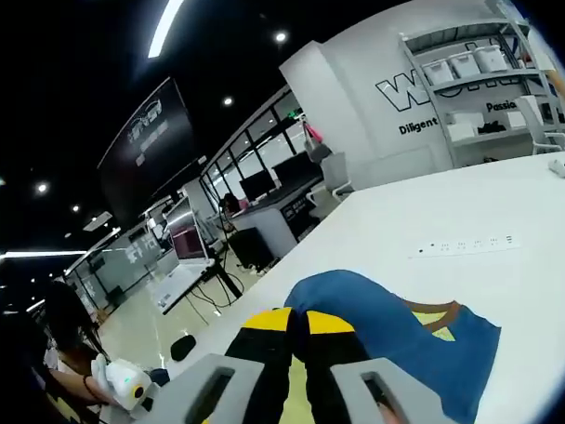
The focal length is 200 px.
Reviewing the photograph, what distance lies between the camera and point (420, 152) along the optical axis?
2.661ft

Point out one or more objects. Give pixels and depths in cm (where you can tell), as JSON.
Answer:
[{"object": "power strip", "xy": [465, 246]}, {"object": "blue sleeve", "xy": [332, 291]}, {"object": "tan collar", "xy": [441, 313], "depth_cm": 19.4}]

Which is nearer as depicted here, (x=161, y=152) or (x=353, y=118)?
(x=161, y=152)

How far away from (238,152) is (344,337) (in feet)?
17.551

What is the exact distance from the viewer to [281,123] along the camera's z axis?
12.379ft

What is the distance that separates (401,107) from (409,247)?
2.326 m

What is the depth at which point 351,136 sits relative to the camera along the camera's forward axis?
2.266 metres

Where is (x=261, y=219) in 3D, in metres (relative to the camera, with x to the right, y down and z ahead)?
(-0.267, 0.101, 2.508)

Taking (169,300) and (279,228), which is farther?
(279,228)

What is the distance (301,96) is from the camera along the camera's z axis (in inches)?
96.31

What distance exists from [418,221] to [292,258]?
0.436 meters

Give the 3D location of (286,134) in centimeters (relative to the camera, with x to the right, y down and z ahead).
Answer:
(7.1, -159.3, 381.3)

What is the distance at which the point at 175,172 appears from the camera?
56.1 centimetres

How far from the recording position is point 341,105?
2157 mm

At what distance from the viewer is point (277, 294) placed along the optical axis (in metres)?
0.506

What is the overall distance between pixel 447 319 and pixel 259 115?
4467 mm

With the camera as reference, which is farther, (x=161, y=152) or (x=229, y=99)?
(x=229, y=99)

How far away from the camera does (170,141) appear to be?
0.528 metres
